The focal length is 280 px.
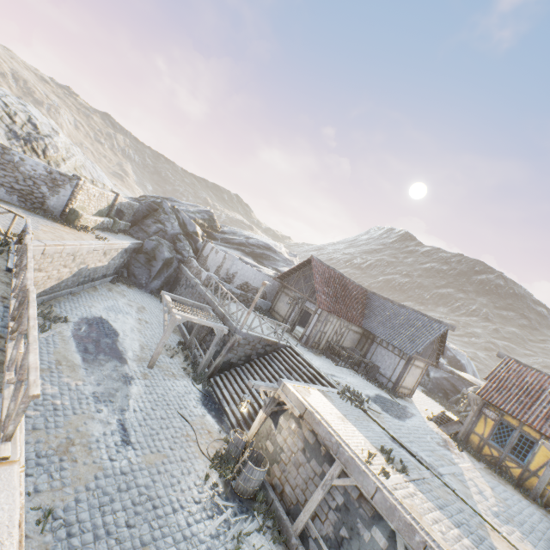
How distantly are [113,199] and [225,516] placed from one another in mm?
24233

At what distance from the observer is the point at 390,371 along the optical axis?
64.4 feet

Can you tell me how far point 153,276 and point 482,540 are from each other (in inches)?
982

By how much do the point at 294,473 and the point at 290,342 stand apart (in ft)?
29.6

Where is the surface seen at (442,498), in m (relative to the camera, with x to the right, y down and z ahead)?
(5.33, 7.14, 8.77)

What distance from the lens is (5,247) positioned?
10.1 meters

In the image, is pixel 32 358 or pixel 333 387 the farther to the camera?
pixel 333 387

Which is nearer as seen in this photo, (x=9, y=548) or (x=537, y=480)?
(x=9, y=548)

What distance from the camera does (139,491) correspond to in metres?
7.71

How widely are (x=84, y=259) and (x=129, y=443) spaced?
1194 centimetres

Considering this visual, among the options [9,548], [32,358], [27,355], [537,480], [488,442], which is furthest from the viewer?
[488,442]

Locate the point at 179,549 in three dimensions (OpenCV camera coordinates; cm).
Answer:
(-239, 686, 687)

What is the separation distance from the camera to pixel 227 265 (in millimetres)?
21859

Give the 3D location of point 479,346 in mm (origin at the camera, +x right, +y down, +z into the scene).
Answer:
(49936, 17483, 67000)

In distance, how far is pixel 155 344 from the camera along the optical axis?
52.9 feet

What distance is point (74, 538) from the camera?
6.07 m

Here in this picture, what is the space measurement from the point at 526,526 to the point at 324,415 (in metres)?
8.15

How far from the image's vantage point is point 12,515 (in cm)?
318

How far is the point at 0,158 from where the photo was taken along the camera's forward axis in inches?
613

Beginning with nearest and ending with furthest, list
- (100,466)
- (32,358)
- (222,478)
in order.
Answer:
(32,358), (100,466), (222,478)

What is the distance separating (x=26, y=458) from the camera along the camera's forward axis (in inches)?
279

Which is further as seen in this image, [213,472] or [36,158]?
[36,158]

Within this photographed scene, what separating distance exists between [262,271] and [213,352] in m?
13.0
